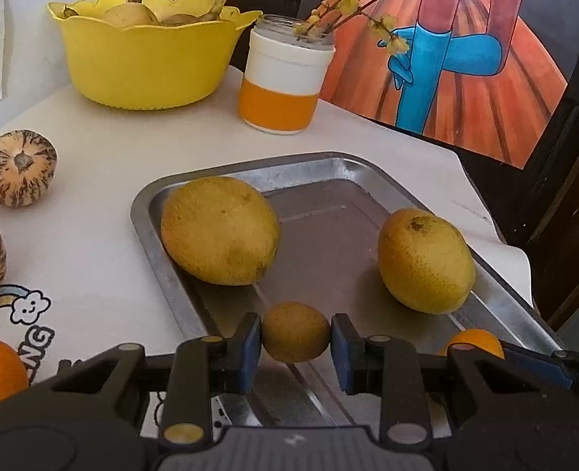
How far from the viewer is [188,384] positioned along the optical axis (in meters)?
0.08

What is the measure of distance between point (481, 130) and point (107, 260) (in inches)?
30.49

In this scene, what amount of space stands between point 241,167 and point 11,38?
254mm

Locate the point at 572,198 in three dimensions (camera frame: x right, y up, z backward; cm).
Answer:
(68.8, 8.7, -73.5)

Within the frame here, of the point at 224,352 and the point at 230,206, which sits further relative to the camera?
the point at 230,206

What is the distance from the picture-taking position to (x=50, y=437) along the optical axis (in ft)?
0.17

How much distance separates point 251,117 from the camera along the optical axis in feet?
1.18

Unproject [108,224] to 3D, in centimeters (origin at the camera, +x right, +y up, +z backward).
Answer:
(-11.2, 0.7, -21.8)

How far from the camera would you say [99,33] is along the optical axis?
0.805 ft

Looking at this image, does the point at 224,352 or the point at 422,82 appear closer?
the point at 224,352

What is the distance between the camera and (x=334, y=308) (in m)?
0.21

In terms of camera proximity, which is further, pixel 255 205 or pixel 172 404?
pixel 255 205

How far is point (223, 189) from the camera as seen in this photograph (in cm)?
18.5

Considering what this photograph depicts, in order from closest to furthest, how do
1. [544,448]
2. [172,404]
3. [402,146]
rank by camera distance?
[544,448], [172,404], [402,146]

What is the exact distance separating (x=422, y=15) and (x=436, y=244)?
1.932ft

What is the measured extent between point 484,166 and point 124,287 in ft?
2.68

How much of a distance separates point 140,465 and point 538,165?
97.0cm

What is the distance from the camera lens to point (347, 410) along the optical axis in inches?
6.41

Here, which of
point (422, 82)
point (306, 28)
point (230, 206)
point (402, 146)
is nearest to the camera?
point (230, 206)

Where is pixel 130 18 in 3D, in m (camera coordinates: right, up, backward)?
(-0.131, 0.177, -0.255)

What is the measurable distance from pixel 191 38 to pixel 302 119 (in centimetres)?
13.8

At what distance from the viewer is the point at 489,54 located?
61.5 centimetres

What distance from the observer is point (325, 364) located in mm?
181
